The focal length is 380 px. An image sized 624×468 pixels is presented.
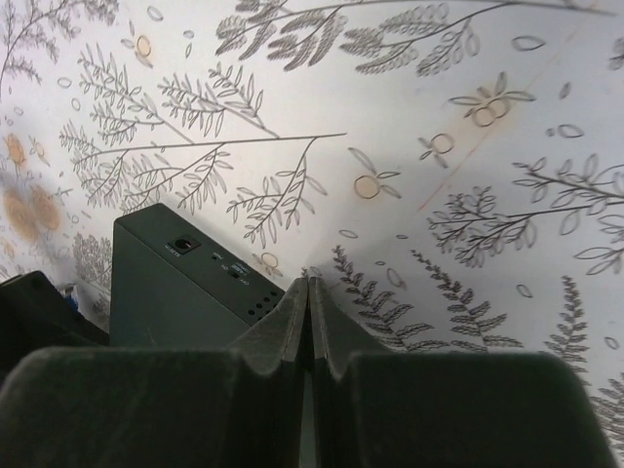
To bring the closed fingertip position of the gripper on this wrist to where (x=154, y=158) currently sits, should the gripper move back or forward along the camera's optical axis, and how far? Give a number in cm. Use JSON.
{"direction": "forward", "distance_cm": 2.4}

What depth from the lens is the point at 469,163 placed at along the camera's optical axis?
0.108 meters

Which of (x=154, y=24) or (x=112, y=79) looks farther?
(x=112, y=79)

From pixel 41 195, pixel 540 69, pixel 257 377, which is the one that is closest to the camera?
pixel 257 377

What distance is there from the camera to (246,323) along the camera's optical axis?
14.4 centimetres

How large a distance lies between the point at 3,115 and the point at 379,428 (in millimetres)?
288

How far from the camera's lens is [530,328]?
11.7 cm

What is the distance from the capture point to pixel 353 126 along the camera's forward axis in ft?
0.396

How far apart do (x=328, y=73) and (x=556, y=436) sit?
0.112 m

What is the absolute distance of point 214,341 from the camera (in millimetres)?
159

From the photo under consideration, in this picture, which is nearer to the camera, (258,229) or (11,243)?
(258,229)

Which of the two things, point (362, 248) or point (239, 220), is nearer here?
point (362, 248)

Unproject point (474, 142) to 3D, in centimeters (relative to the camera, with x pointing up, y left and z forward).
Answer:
(2.6, -4.5, 10.5)

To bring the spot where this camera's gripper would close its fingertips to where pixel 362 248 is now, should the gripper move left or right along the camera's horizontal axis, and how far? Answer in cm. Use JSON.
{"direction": "right", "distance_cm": 1.9}

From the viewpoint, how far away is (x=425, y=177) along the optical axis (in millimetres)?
116

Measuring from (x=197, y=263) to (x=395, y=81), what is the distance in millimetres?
103

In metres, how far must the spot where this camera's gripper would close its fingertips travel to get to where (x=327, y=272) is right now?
0.009

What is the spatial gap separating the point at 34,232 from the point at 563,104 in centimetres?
31.0

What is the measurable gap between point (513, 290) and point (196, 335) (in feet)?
0.406

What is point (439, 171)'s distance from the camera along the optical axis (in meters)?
0.113

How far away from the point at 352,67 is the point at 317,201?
0.046 metres

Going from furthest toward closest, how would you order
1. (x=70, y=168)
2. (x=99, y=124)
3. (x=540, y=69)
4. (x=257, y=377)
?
(x=70, y=168) > (x=99, y=124) > (x=540, y=69) > (x=257, y=377)

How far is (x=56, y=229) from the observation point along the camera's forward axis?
9.74 inches

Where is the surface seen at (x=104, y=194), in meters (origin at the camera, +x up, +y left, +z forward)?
(0.023, 0.111, 0.204)

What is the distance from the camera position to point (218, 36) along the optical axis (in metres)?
0.133

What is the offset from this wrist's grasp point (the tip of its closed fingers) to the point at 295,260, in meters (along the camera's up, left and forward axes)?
(0.010, 0.005, 0.004)

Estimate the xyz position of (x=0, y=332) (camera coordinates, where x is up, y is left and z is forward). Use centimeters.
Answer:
(-5.3, 17.3, 21.0)
